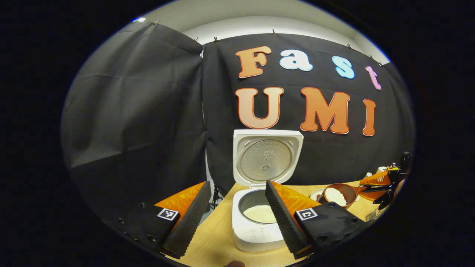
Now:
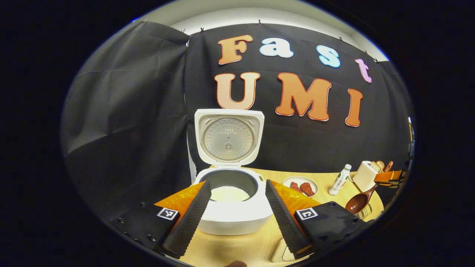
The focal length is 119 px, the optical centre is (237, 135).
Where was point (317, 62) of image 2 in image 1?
[335, 74]
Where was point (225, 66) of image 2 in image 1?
[246, 80]
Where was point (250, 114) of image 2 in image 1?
[290, 135]
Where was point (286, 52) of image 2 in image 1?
[306, 64]
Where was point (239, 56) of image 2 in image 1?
[260, 69]
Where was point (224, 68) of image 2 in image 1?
[245, 82]
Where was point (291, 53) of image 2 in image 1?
[310, 66]
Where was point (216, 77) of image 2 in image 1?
[237, 92]
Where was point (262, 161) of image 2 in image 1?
hidden
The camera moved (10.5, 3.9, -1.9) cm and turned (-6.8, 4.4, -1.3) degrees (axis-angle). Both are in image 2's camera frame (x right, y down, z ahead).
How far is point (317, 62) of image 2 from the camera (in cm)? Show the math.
Same point in image 1: (335, 74)
Lens distortion: too large to triangulate
Depth by eye ≈ 51.0 cm
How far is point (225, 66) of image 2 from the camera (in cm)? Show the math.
Same point in image 1: (246, 80)
Lens distortion: too large to triangulate
Depth by eye ≈ 73.6 cm
